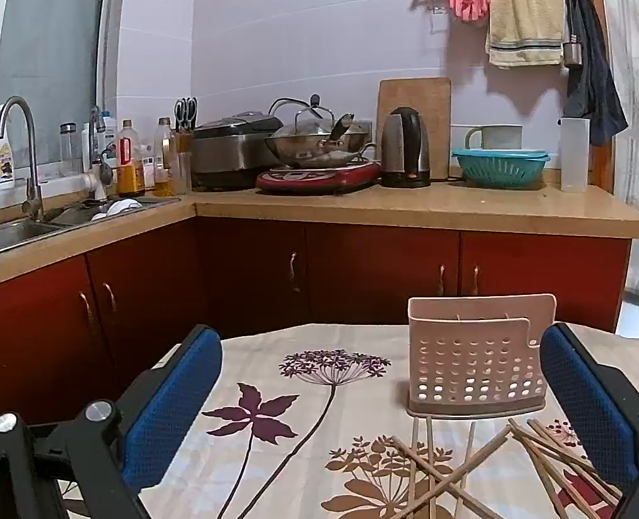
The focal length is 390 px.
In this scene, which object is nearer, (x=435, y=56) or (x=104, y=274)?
(x=104, y=274)

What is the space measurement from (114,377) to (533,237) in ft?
3.268

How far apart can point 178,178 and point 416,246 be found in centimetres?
81.1

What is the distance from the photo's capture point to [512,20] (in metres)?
0.924

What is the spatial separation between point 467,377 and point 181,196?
0.975m

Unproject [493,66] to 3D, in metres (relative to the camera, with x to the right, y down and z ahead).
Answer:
(0.564, -0.639, 1.067)

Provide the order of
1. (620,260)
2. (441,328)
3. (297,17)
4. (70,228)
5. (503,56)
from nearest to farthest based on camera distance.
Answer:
(441,328), (620,260), (70,228), (503,56), (297,17)

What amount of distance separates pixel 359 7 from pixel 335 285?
102.8 centimetres

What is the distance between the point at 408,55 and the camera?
118.6 cm

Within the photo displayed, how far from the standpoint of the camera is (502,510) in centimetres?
29.0

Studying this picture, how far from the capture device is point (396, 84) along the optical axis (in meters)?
1.221

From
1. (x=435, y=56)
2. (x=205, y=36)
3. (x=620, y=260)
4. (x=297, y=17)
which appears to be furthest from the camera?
(x=205, y=36)

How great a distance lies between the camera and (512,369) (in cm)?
40.4

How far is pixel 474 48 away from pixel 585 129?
1.629 ft

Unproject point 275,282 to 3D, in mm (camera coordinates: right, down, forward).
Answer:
(-115, 61, 1003)

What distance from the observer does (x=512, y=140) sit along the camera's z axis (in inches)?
38.49

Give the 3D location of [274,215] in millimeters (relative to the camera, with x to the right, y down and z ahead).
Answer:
(-109, -106, 929)

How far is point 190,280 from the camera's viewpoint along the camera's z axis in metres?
1.065

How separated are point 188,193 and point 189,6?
3.525 feet

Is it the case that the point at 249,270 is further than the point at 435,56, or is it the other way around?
the point at 435,56

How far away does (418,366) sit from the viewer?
433 mm

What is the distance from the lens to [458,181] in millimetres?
1138

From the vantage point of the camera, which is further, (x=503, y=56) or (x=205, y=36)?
(x=205, y=36)
